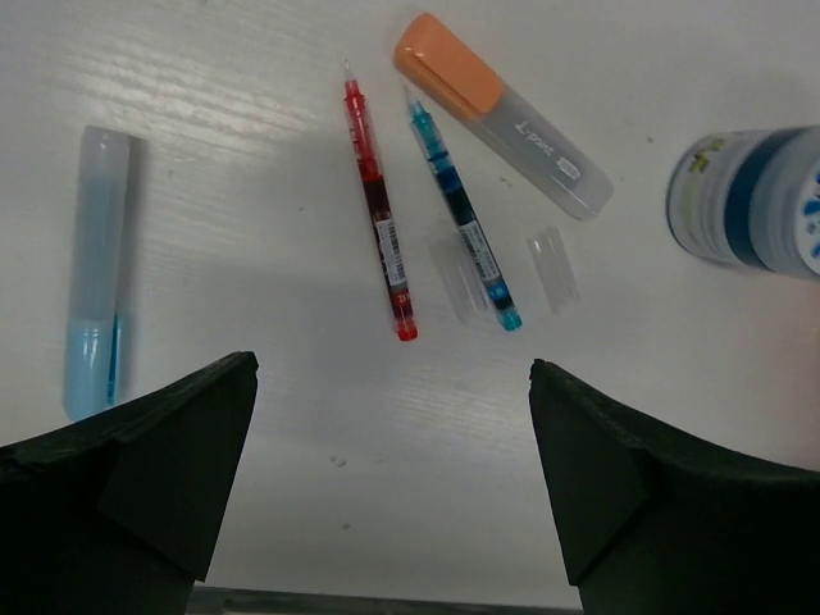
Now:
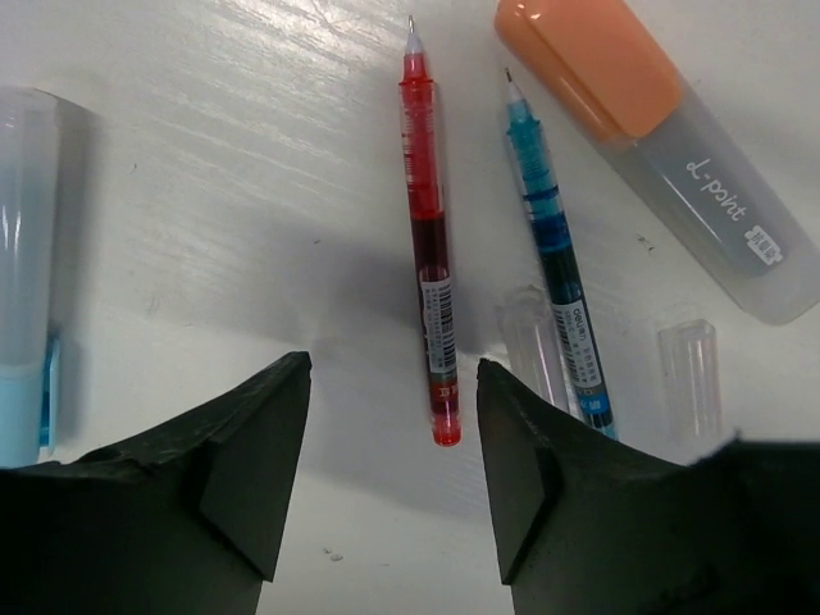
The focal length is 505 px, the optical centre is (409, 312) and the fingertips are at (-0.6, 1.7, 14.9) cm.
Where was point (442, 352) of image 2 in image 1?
[396, 269]
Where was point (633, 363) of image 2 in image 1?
[516, 261]
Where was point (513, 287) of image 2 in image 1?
[432, 222]
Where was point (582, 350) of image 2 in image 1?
[483, 253]
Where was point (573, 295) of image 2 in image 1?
[470, 217]
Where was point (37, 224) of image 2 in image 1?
[114, 220]
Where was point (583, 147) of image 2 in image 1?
[457, 127]
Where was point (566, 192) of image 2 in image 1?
[453, 155]
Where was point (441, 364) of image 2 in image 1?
[396, 278]
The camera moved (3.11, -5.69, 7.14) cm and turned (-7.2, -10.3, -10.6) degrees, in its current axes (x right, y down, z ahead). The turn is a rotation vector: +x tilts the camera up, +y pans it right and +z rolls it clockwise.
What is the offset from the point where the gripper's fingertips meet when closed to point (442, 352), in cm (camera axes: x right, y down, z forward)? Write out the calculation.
In image 1: (396, 269)
Lens distortion: small
Corrected for the turn = (396, 269) rotated by (7.2, 10.3, 10.6) degrees = (502, 210)
Shift in y = 210 - 352 = -142 px
Pixels from centre = 210 - 312 = -102 px
Depth = (focal length * move down - pixels from centre * move ahead) / shift = (505 * (-5.69) - (-102) * 7.14) / (-142) = (-2873.45 - (-728.28)) / (-142) = -2145.17 / (-142) = 15.1 cm
Right of the camera = (x - centre x) * depth / focal length = (442 - 409) * 15.1 / 505 = 1.0 cm
Down from the camera = (y - centre y) * depth / focal length = (352 - 312) * 15.1 / 505 = 1.2 cm
From the fingertips = (right, down, depth) - fingertips = (1.0, 1.2, 15.1) - (-0.6, 1.7, 14.9) = (1.6, -0.5, 0.2) cm
Between the fingers? yes
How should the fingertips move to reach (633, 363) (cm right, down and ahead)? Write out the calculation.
In image 1: (516, 261)
Lens distortion: small
Corrected for the turn = (516, 261) rotated by (7.2, 10.3, 10.6) degrees = (633, 222)
Shift in y = 222 - 363 = -141 px
Pixels from centre = 222 - 312 = -90 px
Depth = (focal length * move down - pixels from centre * move ahead) / shift = (505 * (-5.69) - (-90) * 7.14) / (-141) = (-2873.45 - (-642.6)) / (-141) = -2230.85 / (-141) = 15.8 cm
Right of the camera = (x - centre x) * depth / focal length = (633 - 409) * 15.8 / 505 = 7.0 cm
Down from the camera = (y - centre y) * depth / focal length = (363 - 312) * 15.8 / 505 = 1.6 cm
From the fingertips = (right, down, depth) - fingertips = (7.0, 1.6, 15.8) - (-0.6, 1.7, 14.9) = (7.6, -0.1, 0.9) cm
Between the fingers? no
